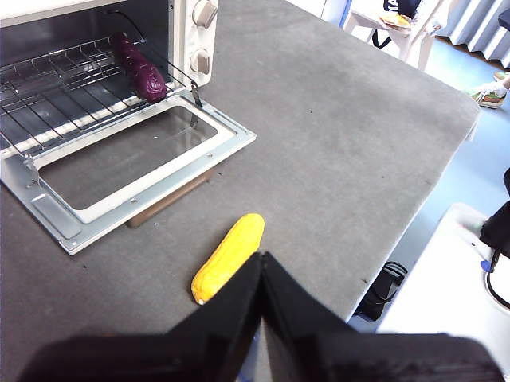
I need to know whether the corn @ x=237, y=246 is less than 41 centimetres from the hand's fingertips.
Yes.
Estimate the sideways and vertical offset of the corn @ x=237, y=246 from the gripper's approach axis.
Left by 2.7 centimetres / down by 13.1 centimetres.
